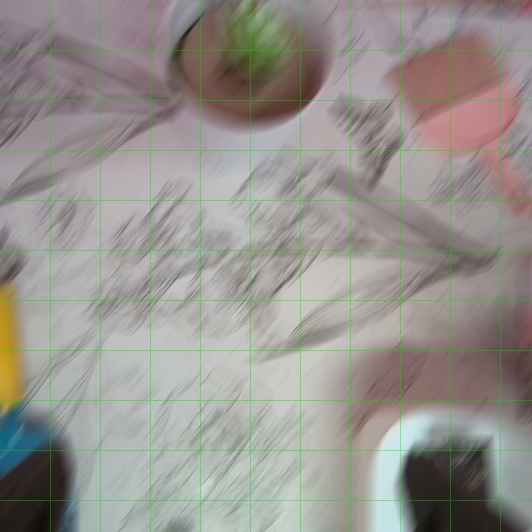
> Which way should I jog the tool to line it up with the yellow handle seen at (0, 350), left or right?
left
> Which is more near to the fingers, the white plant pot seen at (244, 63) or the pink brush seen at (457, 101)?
white plant pot
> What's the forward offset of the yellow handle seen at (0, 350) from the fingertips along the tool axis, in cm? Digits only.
18.5
